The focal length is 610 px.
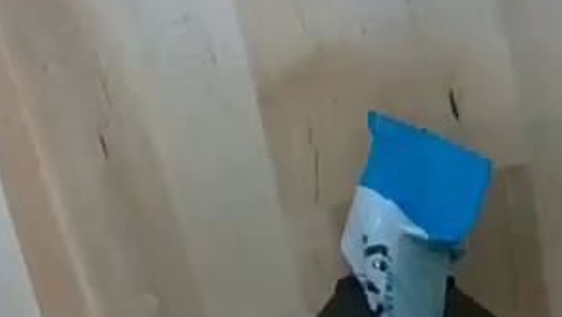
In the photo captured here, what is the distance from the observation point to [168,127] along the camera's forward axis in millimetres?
105

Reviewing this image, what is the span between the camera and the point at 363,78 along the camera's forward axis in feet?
0.335

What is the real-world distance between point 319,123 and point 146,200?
32mm

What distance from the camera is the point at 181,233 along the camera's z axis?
0.106 metres

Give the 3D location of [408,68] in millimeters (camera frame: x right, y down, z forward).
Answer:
(21, -15, 101)

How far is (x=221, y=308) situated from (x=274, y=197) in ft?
0.072

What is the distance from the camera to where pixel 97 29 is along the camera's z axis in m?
0.104

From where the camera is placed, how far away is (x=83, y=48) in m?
0.104

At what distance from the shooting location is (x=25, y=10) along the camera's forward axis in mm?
104

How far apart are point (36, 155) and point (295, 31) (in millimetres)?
48

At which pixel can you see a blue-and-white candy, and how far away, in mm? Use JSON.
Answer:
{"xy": [406, 234], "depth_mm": 85}

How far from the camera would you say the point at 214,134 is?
0.105 metres

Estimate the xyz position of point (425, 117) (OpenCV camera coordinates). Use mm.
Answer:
(24, -7, 102)

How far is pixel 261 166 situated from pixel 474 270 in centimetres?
4.1

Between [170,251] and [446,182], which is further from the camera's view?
[170,251]

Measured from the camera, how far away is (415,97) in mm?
102
